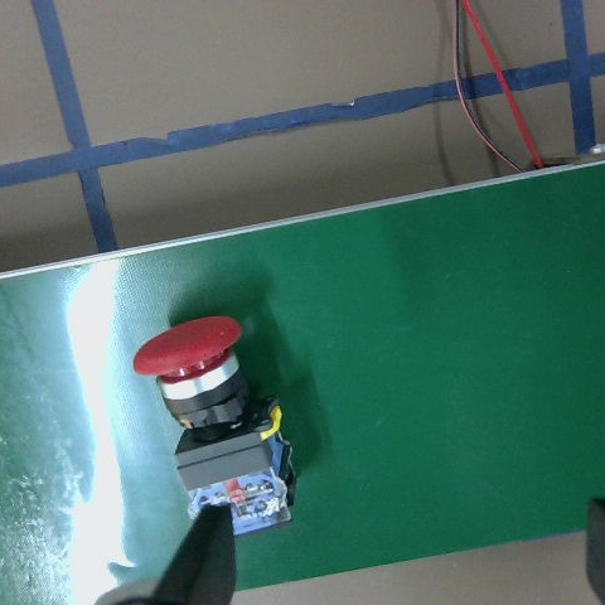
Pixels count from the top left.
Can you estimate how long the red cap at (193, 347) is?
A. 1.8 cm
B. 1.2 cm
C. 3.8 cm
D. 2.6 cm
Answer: C. 3.8 cm
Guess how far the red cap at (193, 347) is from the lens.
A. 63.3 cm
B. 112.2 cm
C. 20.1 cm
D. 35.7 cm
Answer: C. 20.1 cm
